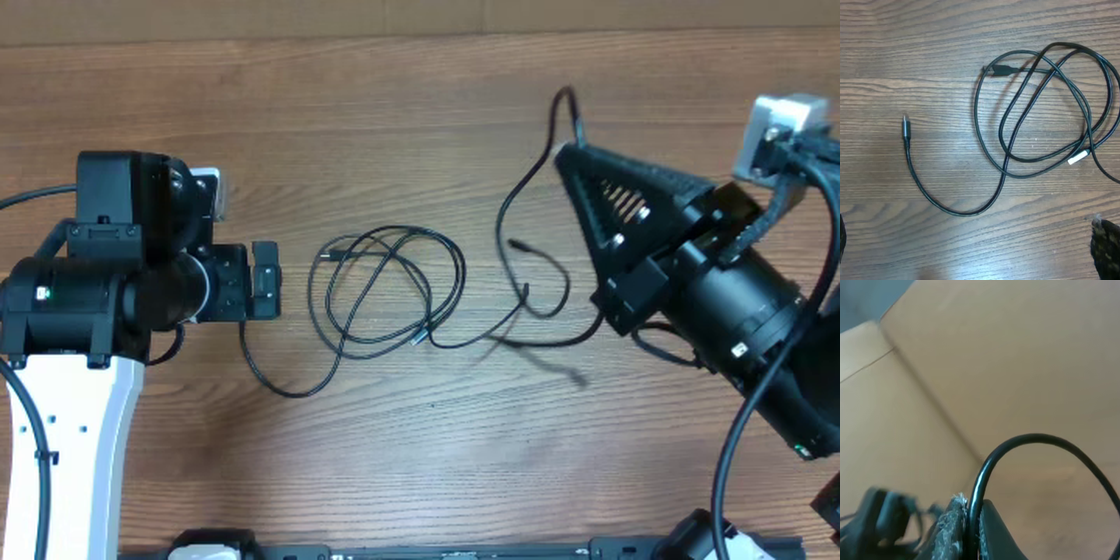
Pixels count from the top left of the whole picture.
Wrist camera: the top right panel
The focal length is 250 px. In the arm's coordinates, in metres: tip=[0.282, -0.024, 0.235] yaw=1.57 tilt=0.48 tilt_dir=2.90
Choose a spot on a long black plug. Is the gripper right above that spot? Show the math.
Long black plug: pixel (907, 125)
Where the gripper would land: (948, 167)
Offset right in the picture: about -0.053 m
Offset up in the picture: about 0.055 m
Picture right, in the arm's axes = (cos(yaw), sin(yaw)) = (cos(1.57), sin(1.57)) = (0.001, 1.000)
Picture up, in the arm's axes = (-sin(yaw), cos(yaw)) = (-1.000, 0.001)
Move = offset right * picture right + offset up * picture up = -0.053 * (0.001, 1.000) + 0.055 * (-1.000, 0.001) = (-0.055, -0.053) m
Target = tip + move = (0.282, -0.024) + (-0.055, -0.053) = (0.227, -0.077) m
Distance to move = sqrt((-0.055)^2 + (-0.053)^2) = 0.076 m
Lined up (within 0.02 m)? 0.076 >= 0.02, so no
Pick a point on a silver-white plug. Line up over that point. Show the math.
Silver-white plug: pixel (1078, 158)
Where the gripper would land: (948, 167)
Offset right in the picture: about 0.183 m
Offset up in the picture: about 0.013 m
Picture right, in the arm's axes = (cos(yaw), sin(yaw)) = (cos(1.57), sin(1.57)) = (0.001, 1.000)
Picture up, in the arm's axes = (-sin(yaw), cos(yaw)) = (-1.000, 0.001)
Move = offset right * picture right + offset up * picture up = 0.183 * (0.001, 1.000) + 0.013 * (-1.000, 0.001) = (-0.013, 0.183) m
Target = tip + move = (0.282, -0.024) + (-0.013, 0.183) = (0.269, 0.159) m
Distance to move = sqrt((-0.013)^2 + 0.183^2) = 0.183 m
Lined up already (within 0.02 m)? 0.183 >= 0.02, so no
